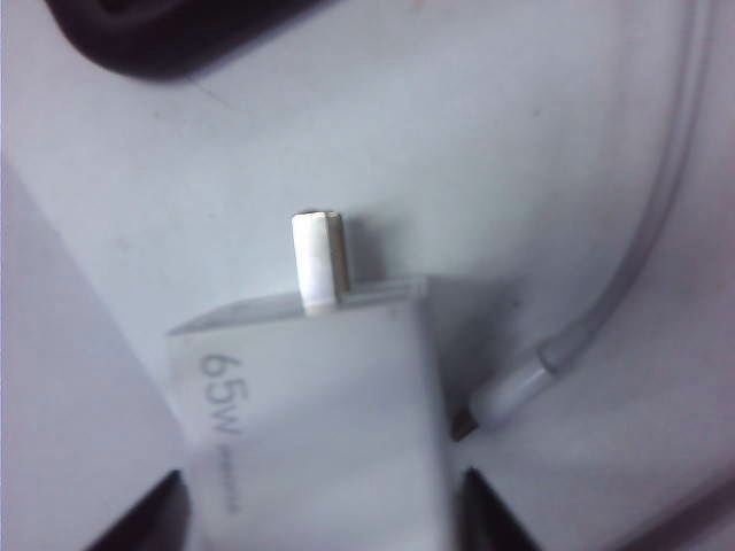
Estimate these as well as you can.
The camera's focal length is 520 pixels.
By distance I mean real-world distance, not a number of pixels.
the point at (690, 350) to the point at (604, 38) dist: 6.7cm
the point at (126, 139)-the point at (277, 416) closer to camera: the point at (277, 416)
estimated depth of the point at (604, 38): 10.5cm
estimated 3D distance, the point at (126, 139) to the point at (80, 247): 2.7cm
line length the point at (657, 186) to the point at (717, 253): 1.9cm
